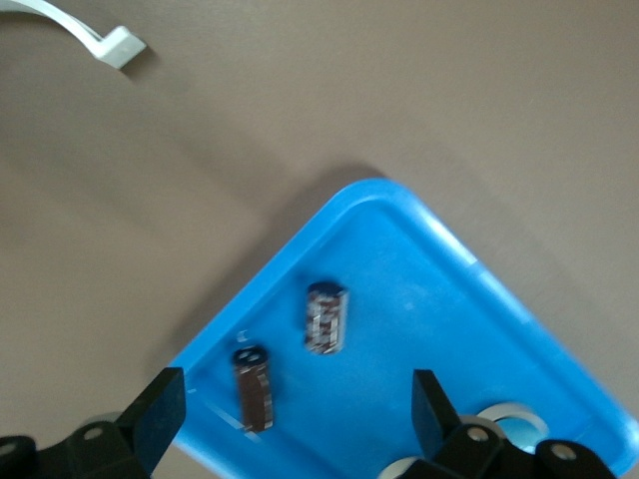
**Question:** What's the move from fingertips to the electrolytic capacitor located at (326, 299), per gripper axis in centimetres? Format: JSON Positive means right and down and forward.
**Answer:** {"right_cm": 1.3, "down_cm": -1.4, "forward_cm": 10.5}

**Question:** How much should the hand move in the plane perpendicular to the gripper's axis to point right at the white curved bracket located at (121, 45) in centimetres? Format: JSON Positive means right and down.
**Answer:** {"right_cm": -11.1, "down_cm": -17.5}

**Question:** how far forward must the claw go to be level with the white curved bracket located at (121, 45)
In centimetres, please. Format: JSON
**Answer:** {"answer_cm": 8.2}

